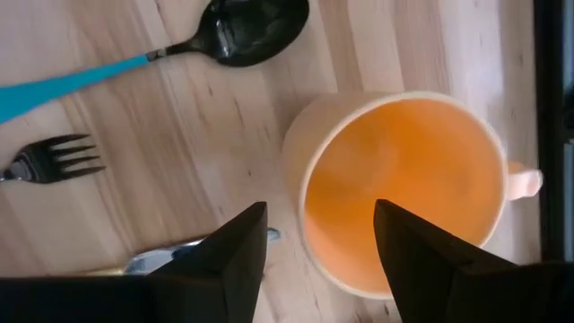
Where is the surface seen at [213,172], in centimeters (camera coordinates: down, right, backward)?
(0.7, -5.1, -19.1)

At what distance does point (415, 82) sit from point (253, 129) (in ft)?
0.377

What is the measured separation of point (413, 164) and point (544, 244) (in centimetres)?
17.6

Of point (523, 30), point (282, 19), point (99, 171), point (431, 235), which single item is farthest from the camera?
point (523, 30)

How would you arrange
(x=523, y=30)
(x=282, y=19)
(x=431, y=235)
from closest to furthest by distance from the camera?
(x=431, y=235), (x=282, y=19), (x=523, y=30)

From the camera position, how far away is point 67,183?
0.177m

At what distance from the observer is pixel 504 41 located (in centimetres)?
19.9

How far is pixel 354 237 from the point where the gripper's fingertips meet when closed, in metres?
0.071

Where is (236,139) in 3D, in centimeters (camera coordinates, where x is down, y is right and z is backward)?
(-1.5, -3.6, -18.8)

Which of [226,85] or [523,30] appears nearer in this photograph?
[226,85]

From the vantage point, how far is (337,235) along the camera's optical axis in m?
0.171

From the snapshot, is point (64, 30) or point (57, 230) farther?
point (57, 230)

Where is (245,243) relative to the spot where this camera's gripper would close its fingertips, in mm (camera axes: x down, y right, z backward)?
(2, -22, 36)

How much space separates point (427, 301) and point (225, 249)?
0.165 feet

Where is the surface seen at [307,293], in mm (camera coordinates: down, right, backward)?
(104, 12, -228)

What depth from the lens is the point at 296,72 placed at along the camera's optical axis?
183 mm

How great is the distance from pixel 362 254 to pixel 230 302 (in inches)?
4.09

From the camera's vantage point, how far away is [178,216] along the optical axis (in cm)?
19.5

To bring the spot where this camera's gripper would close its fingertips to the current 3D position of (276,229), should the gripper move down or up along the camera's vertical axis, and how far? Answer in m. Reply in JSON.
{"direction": "down", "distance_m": 0.030}

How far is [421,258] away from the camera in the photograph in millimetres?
71

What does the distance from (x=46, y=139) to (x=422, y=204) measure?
8.72 inches

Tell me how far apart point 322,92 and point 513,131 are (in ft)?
0.505

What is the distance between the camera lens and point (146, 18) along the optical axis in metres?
0.162

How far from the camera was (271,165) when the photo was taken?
196mm

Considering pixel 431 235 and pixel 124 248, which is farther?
pixel 124 248

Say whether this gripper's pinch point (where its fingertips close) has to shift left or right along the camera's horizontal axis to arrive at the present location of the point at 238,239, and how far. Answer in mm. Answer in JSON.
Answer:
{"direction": "left", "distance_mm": 24}

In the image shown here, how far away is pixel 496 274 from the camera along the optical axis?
50 mm
